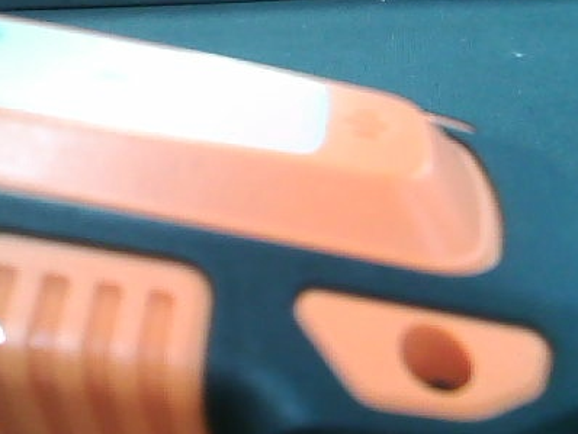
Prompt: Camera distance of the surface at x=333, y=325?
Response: Estimated at 64 mm.

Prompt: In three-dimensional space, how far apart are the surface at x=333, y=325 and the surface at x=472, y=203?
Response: approx 21 mm

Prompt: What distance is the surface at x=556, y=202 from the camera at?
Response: It's roughly 75 mm from the lens.

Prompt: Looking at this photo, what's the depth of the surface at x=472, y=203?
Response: I'd estimate 74 mm.

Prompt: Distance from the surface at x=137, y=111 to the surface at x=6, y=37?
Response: Approximately 24 mm.

